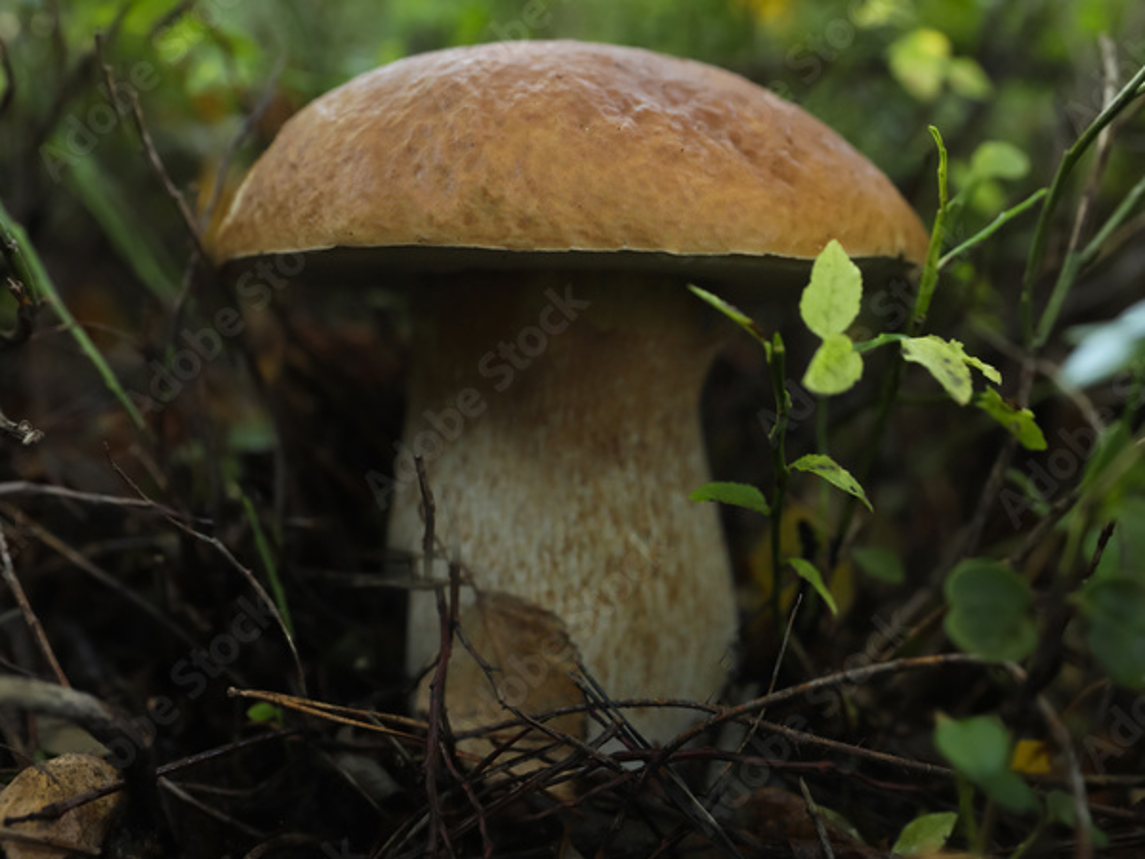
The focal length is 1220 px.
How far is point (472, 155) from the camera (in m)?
0.213
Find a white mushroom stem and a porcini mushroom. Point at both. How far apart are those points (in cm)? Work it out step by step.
White mushroom stem: pixel (567, 483), depth ≈ 26.1 cm
Porcini mushroom: pixel (565, 333), depth ≈ 25.7 cm
Gap across the image ≈ 3.2 cm
Depth gap = 26.1 - 25.7 = 0.4 cm
Distance = √(gap across the image² + depth gap²) = √(3.2² + 0.4²) = 3.2 cm
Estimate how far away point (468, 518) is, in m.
0.262
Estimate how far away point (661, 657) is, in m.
0.259
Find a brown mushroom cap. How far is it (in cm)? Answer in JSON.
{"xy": [565, 167], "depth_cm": 21.1}
